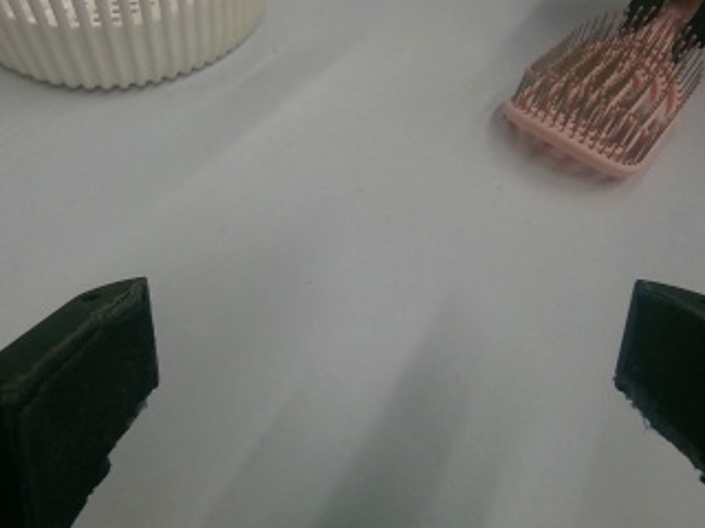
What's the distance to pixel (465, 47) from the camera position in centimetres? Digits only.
28.6
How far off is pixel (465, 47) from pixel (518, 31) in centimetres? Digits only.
4.8
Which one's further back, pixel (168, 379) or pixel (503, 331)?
pixel (503, 331)
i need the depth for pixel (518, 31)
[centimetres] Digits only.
30.7
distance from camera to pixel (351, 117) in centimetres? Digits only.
23.0
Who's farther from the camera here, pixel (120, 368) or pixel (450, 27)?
pixel (450, 27)
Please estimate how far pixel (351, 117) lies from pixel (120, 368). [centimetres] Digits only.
18.1
